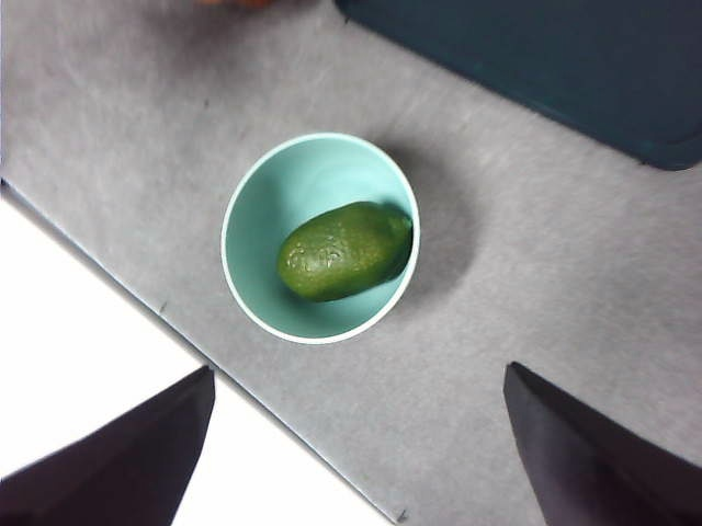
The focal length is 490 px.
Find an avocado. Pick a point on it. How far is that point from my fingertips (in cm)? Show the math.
Where the fingertips would meet: at (363, 380), depth: about 12.3 cm
Avocado: at (342, 250), depth: about 26.9 cm
Ahead = object depth - fingertip depth = 26.9 - 12.3 = 14.6 cm
Right of the fingertips: about -1.0 cm
Down from the fingertips: about -3.6 cm
Straight-line distance = sqrt(ahead^2 + right^2 + down^2) = sqrt(14.6^2 + (-1.0)^2 + (-3.6)^2) = 15.1 cm
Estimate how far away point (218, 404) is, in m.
0.344
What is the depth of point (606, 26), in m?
0.293
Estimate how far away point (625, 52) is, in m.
0.287
